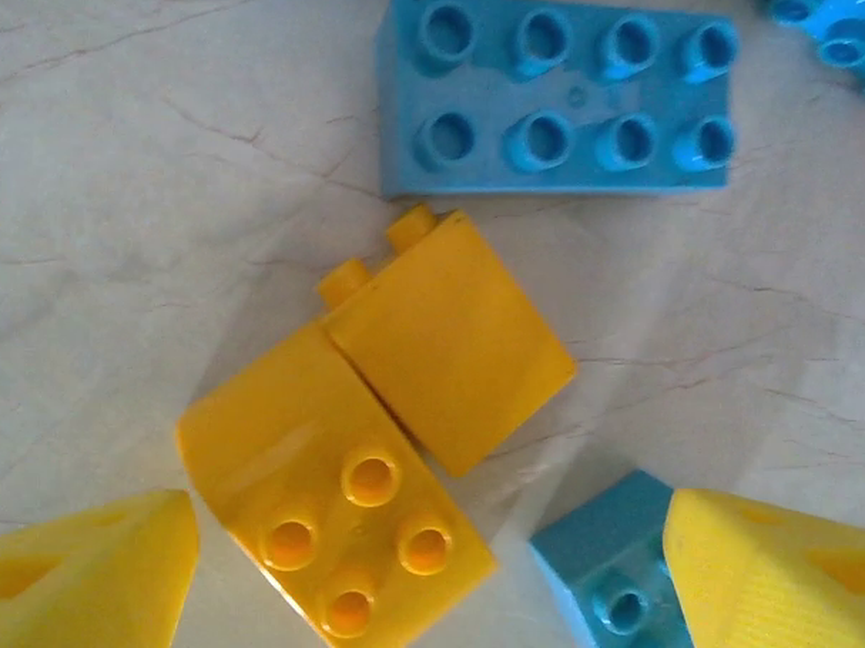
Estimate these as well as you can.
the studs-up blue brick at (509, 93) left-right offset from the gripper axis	Right: 1.3 cm
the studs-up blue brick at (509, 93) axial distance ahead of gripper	2.8 cm
